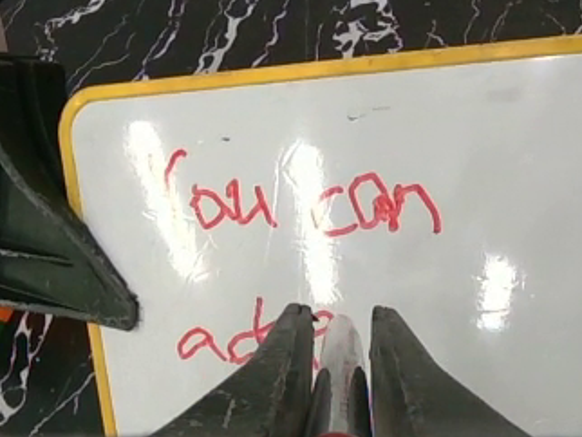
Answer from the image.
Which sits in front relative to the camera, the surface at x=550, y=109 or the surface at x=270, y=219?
The surface at x=550, y=109
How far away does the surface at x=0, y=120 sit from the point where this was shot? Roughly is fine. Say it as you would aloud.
Two hundred ninety-one millimetres
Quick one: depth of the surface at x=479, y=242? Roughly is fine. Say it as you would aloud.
Two hundred thirty-two millimetres
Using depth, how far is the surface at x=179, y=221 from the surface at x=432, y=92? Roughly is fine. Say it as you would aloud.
One hundred ten millimetres
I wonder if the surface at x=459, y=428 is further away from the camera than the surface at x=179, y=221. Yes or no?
No
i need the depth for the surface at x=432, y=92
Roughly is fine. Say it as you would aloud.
Two hundred twenty-nine millimetres
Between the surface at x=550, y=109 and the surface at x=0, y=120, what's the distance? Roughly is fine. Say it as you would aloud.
Two hundred ten millimetres
